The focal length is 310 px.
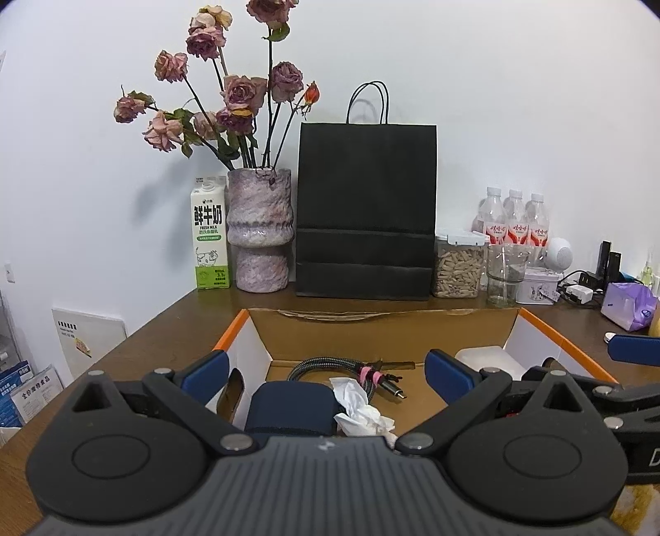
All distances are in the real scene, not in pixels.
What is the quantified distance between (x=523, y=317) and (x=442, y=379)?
0.271 metres

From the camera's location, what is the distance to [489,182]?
1.998 ft

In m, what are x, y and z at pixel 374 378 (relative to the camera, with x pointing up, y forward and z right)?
(-0.101, 0.291, 0.045)

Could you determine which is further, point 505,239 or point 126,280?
point 126,280

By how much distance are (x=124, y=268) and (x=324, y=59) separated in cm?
75.8

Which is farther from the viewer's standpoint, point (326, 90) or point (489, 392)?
point (326, 90)

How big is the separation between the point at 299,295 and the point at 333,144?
0.291 m

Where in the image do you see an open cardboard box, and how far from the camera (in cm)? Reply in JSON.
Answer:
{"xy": [384, 334], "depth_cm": 33.6}

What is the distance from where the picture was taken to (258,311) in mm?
330

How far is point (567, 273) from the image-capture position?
63.4cm

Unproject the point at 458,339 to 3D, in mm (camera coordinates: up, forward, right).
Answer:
(-76, 336, 153)

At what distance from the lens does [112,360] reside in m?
0.326

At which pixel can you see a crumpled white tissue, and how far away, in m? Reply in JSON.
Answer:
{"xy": [361, 412], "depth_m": 0.207}

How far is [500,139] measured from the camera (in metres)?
0.578

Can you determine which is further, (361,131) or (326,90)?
(326,90)

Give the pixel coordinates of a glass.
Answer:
[501, 274]

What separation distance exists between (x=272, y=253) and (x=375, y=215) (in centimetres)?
20.9

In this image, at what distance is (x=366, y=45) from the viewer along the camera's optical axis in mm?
548

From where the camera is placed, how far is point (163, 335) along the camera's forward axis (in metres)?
0.409

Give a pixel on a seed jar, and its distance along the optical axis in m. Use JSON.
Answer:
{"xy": [458, 268], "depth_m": 0.559}

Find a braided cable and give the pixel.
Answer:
(330,367)

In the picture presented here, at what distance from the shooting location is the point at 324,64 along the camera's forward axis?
1.872 ft

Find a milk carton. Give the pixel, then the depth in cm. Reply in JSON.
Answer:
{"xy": [209, 233], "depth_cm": 59.4}
